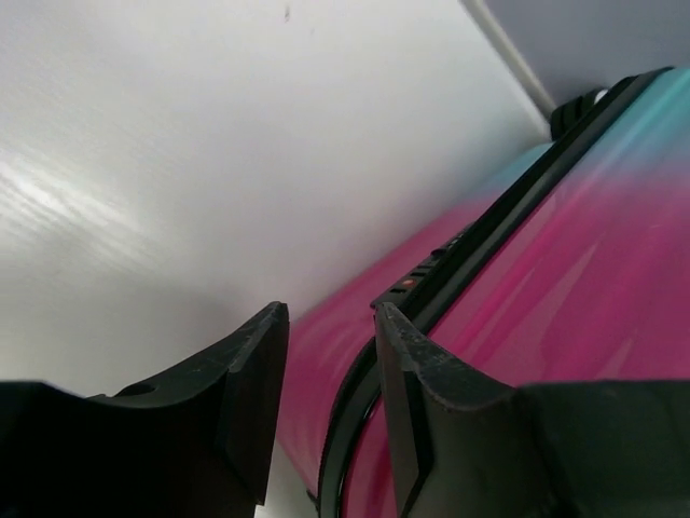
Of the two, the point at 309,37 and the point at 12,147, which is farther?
the point at 309,37

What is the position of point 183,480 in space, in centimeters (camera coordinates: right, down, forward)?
(-2.4, 3.2, 6.2)

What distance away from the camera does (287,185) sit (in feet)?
0.888

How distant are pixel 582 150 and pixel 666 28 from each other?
7.72 inches

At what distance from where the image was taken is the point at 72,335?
210 millimetres

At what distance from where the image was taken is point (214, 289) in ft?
0.810

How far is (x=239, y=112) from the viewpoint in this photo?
25.2 cm

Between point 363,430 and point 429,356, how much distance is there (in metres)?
0.079

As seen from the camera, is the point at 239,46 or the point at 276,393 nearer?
the point at 276,393

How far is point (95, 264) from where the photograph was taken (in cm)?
21.4

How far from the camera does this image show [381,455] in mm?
155

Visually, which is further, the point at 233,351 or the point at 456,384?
the point at 233,351

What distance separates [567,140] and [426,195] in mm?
117

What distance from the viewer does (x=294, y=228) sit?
10.79 inches

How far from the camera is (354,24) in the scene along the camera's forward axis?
29.5 centimetres

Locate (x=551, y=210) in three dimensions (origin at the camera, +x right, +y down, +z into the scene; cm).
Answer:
(10.5, -2.8, 21.7)

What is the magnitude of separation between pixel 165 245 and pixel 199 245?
1.9 cm
